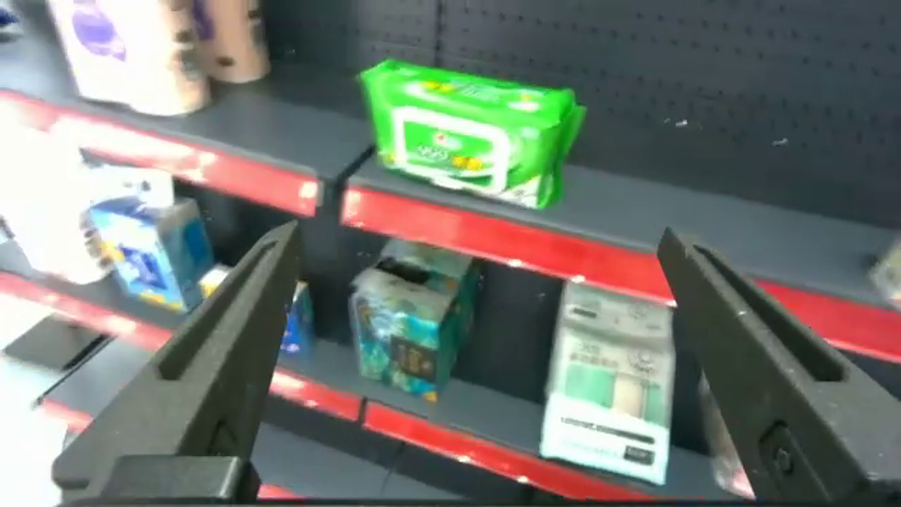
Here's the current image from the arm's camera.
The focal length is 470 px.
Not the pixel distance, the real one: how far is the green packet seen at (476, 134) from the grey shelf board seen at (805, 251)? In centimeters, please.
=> My estimate is 32.4 cm.
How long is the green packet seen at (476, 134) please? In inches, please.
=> close to 7.3 in
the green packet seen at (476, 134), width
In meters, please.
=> It measures about 0.106 m.
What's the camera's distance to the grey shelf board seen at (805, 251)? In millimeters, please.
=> I'd estimate 431 mm.
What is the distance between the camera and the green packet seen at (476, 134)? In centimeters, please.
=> Somewhere near 40.5 cm.
